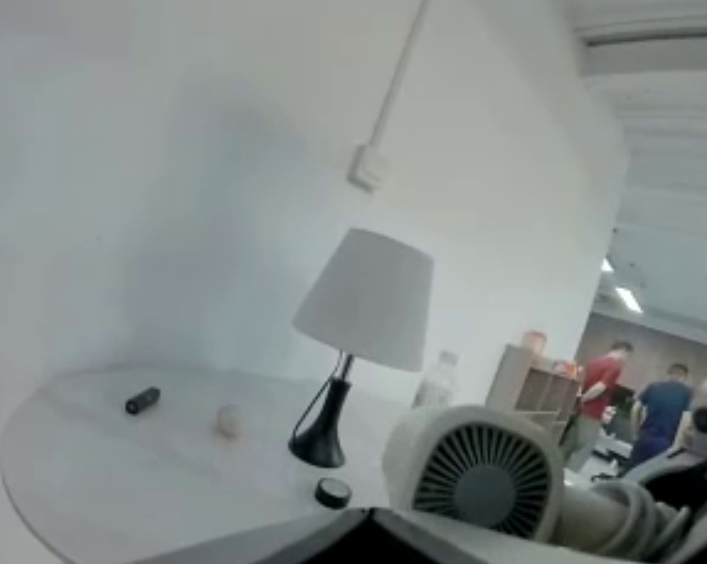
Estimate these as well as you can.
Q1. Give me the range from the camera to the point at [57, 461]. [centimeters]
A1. 32.1

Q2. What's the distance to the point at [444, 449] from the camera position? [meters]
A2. 0.132

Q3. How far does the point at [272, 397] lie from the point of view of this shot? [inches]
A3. 30.5

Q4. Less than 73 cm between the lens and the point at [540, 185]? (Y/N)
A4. N.

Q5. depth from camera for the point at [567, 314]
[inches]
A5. 79.2

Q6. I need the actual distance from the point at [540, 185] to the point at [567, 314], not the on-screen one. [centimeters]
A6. 88.5

